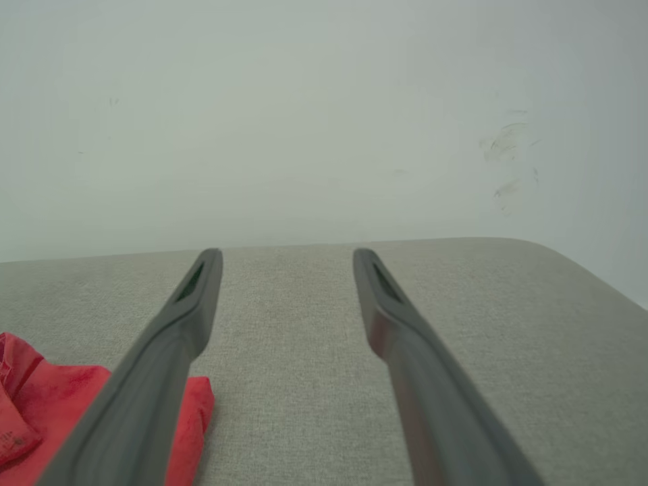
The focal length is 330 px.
Camera distance of the point located at 8,418? Measure in meters. Answer: ~0.182 m
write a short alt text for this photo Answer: a two-fingered gripper over a grey surface with some red fabric at the lower left.
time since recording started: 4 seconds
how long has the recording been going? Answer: it's been going for 4 seconds.
Estimate the distance from the camera to the spot at 331,156. Measure in meters. Answer: ~0.648 m
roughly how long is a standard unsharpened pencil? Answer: a standard new pencil is about 19 cm long, or roughly 7.5 inches.
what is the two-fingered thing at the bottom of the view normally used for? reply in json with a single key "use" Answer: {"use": "grasping and holding objects"}
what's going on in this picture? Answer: two dark gripper fingers reach out over a mostly bare grey surface, with crumpled red fabric on the left and a pale, scuffed wall behind.
